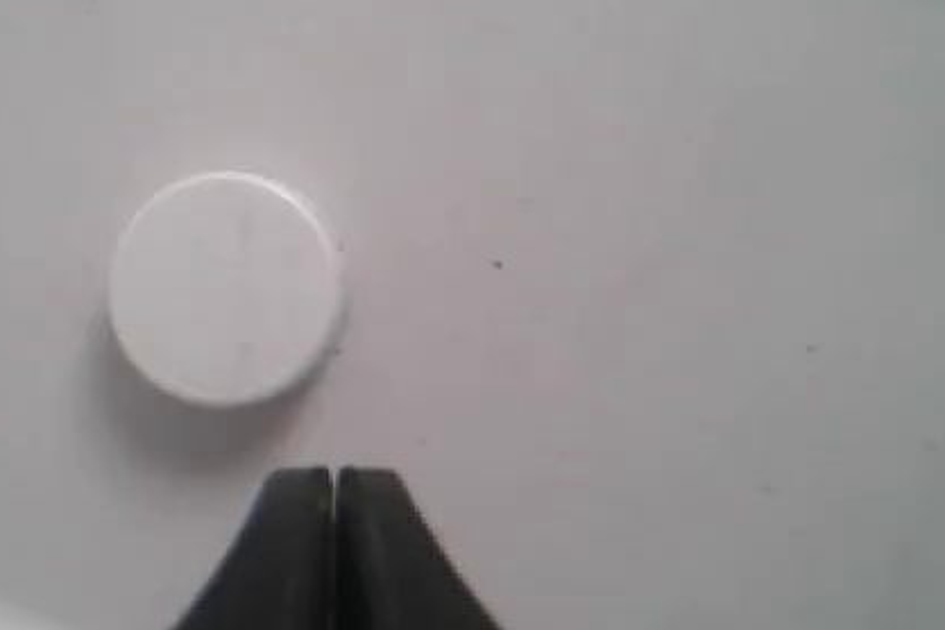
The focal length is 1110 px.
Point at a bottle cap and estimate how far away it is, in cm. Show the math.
Location: (225, 284)
Edge pixels: (107, 290), (345, 290)
Apparent size = 345 - 107 = 238 px
Actual size ≈ 4.2 cm
Depth = focal length * actual size / apparent size = 1110 * 4.2 / 238 = 19.6 cm
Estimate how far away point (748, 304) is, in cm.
19.1
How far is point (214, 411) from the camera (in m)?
0.20
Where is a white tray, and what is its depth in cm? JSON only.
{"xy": [699, 103], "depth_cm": 19.3}
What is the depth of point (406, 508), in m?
0.11
